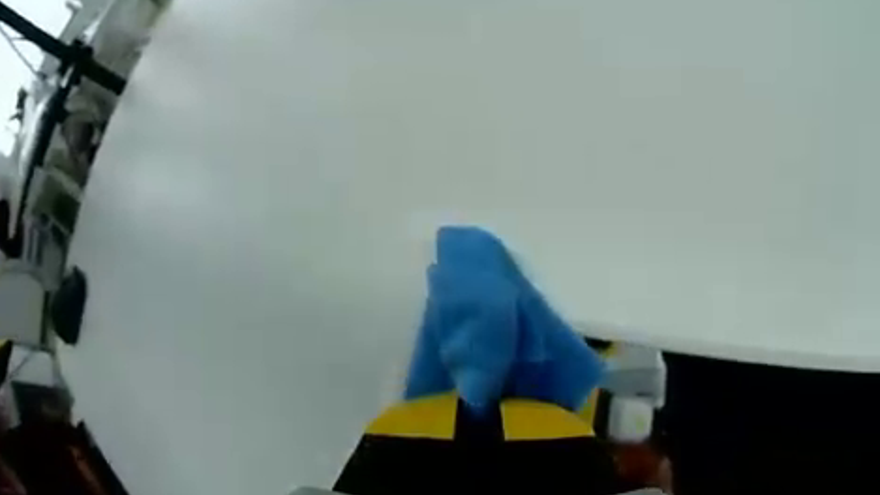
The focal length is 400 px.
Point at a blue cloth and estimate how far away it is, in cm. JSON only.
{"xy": [494, 344], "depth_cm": 10.4}
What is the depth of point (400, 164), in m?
0.177
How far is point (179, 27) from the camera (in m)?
0.379
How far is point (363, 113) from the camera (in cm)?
19.5
